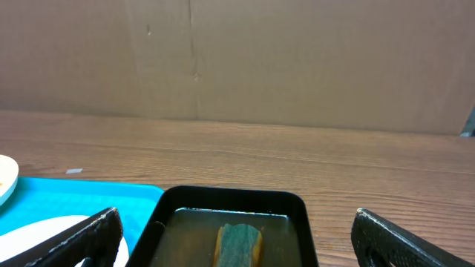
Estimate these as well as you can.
<question>What's the offset between my fingertips and the white plate at pixel <18, 240>, per axis of my own frame (centimeters)?</question>
<answer>left by 25.6; down by 16.2; forward by 13.0</answer>
<question>What's the remaining forward stroke to the turquoise tray at pixel <45, 199> (centimeters)?</question>
<answer>21.1</answer>
<question>In which direction and by how much should the end effector translate sideways to align with the turquoise tray at pixel <45, 199> (centimeters)?</question>
<answer>left by 28.7</answer>
<question>Say whether the black tray at pixel <195, 210> is left of the gripper.</question>
<answer>Yes.</answer>
